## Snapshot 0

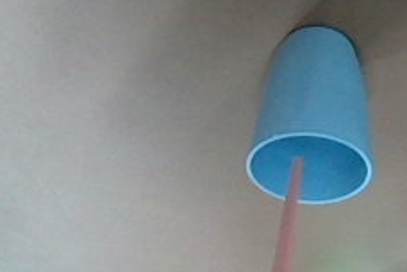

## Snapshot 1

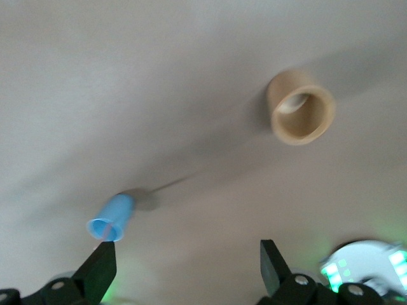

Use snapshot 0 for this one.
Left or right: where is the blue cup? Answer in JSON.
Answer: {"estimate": "right"}
